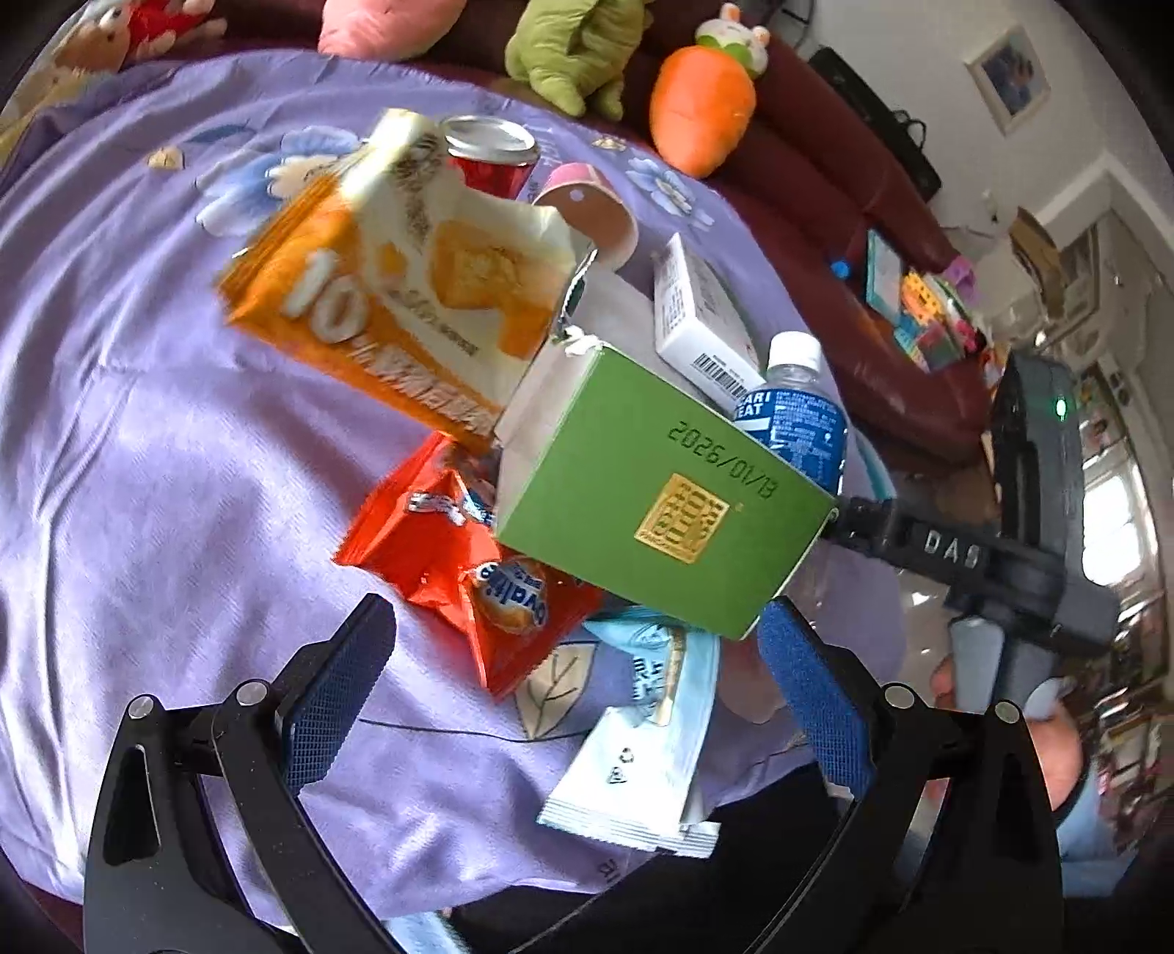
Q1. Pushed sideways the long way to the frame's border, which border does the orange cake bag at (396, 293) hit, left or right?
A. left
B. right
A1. B

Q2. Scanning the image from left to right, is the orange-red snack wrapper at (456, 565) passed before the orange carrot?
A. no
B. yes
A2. B

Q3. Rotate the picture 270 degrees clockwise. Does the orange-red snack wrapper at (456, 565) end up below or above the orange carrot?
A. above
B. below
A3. B

